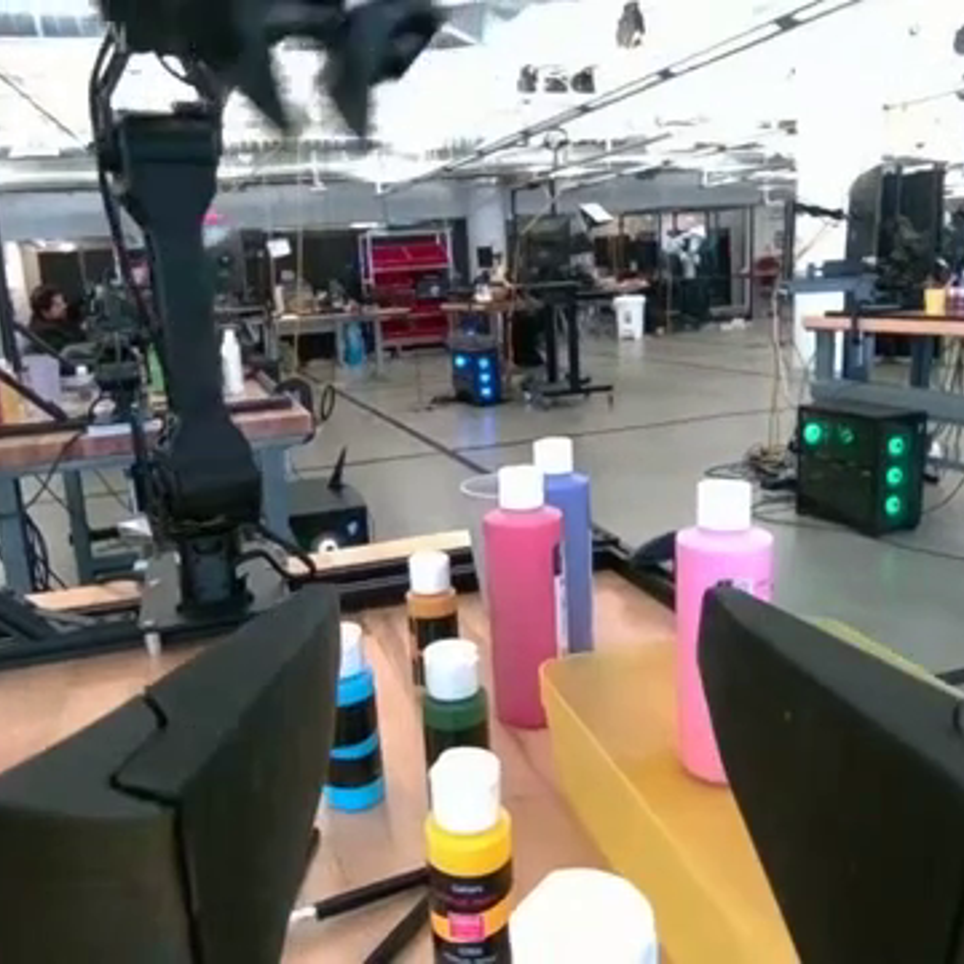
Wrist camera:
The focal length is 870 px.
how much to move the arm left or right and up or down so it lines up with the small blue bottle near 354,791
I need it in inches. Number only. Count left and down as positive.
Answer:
2.4, 10.6
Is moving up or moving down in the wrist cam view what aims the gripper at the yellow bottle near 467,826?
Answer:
down
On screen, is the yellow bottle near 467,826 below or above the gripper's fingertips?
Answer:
below
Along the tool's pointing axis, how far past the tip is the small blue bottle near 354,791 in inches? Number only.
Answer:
11.2
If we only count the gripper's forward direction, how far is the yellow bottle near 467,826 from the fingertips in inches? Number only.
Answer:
6.4
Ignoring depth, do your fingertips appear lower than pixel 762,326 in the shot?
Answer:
yes
